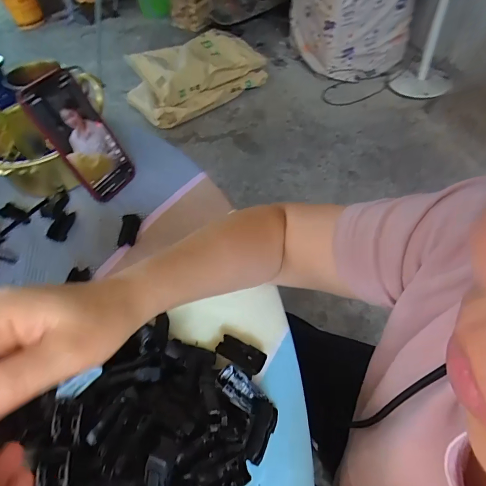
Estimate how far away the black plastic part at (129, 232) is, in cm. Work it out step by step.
Opposite edges: (132, 213), (125, 245)
True size ≈ 4.1 cm
Apparent size = √((132 − 125)² + (245 − 213)²) = 33 px
Focal length ≈ 350 px
Distance = focal length × true size ÷ apparent size = 350 × 4.1 ÷ 33 = 43.5 cm
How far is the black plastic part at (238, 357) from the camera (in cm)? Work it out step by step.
Opposite edges: (221, 341), (262, 369)
True size ≈ 4.7 cm
Apparent size = √((262 − 221)² + (369 − 341)²) = 50 px
Distance = focal length × true size ÷ apparent size = 350 × 4.7 ÷ 50 = 32.9 cm
